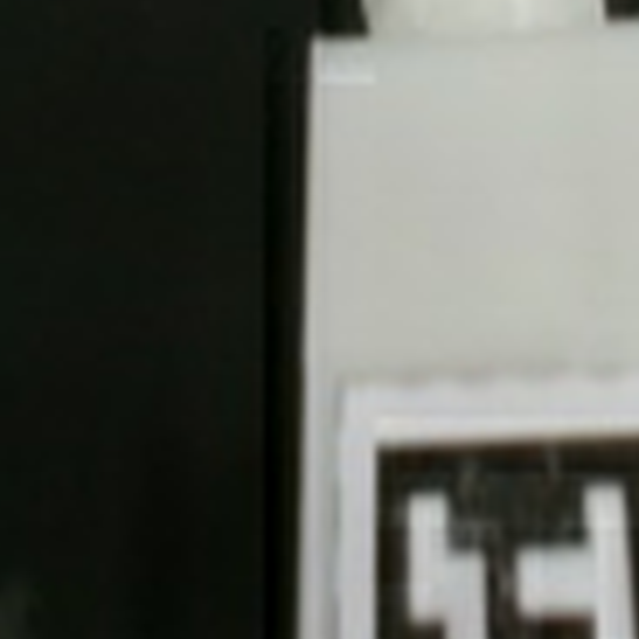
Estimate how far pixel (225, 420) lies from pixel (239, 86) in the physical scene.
1.0 inches
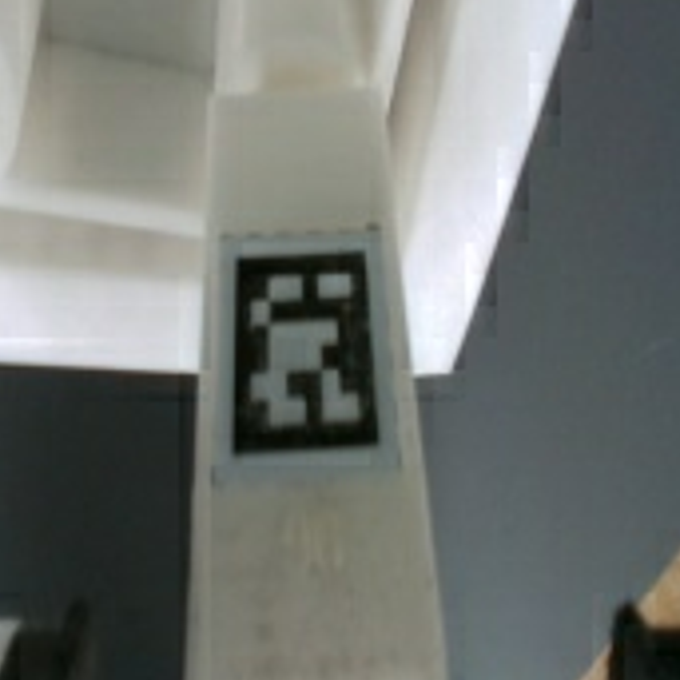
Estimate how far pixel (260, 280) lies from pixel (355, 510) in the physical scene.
1.0 inches
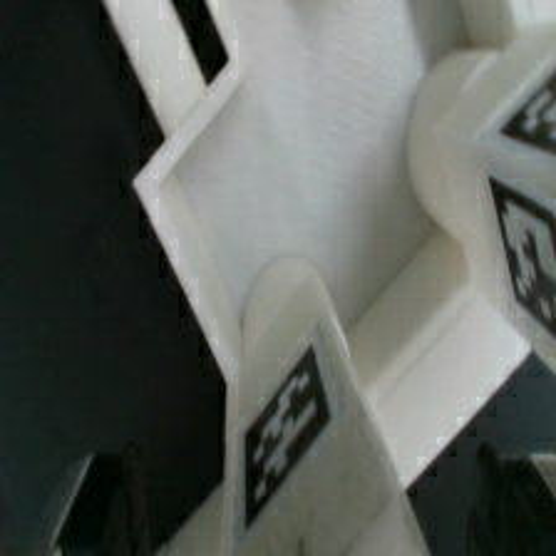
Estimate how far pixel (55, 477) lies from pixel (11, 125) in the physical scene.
2.8 inches
